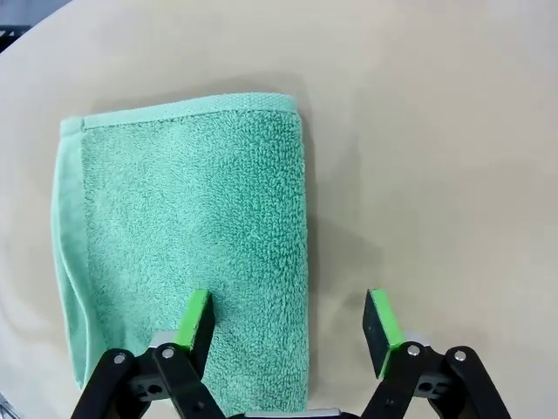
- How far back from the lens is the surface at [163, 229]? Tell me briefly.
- The surface at [163, 229] is at a depth of 14.5 centimetres.
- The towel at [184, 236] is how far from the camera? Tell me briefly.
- The range from the camera to the towel at [184, 236] is 14.3 centimetres.
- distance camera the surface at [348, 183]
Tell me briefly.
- The z-distance from the camera to the surface at [348, 183] is 14.6 centimetres.
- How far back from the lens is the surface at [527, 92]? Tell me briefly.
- Relative to the camera, the surface at [527, 92] sits at a depth of 11.2 centimetres.
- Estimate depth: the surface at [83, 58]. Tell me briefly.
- From the viewpoint of this photo, the surface at [83, 58] is 17.1 centimetres away.
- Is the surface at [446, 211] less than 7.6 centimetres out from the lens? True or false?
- false
